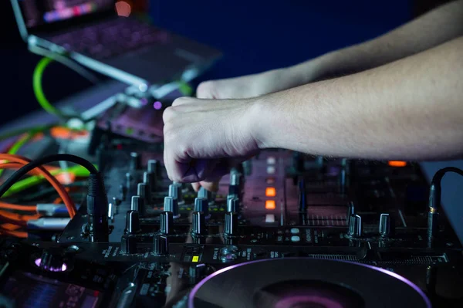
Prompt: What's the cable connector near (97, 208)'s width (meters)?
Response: 0.02 meters

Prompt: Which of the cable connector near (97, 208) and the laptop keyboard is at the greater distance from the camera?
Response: the laptop keyboard

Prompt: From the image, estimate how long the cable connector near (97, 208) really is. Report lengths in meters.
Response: 0.07 meters

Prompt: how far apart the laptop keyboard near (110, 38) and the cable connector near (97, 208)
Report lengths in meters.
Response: 0.77 meters

